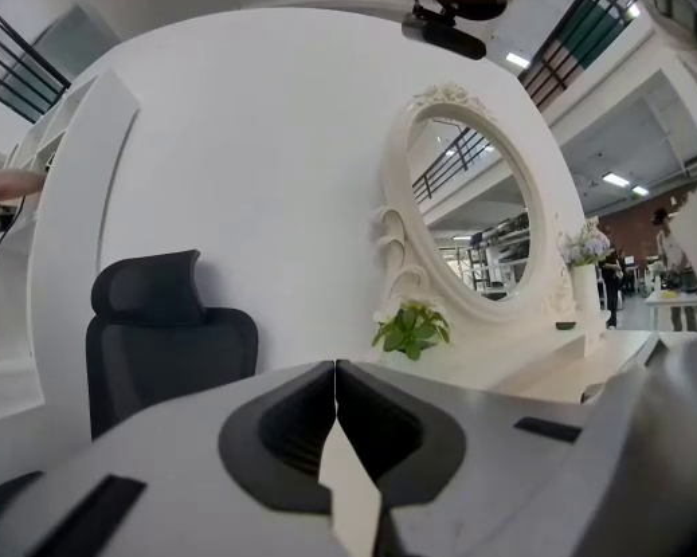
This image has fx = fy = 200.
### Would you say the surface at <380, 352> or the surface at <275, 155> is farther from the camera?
the surface at <275, 155>

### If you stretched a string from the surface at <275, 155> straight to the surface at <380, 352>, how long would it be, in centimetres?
roughly 54.7cm

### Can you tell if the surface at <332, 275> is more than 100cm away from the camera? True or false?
false

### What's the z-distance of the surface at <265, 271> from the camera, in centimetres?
roughly 45.4cm

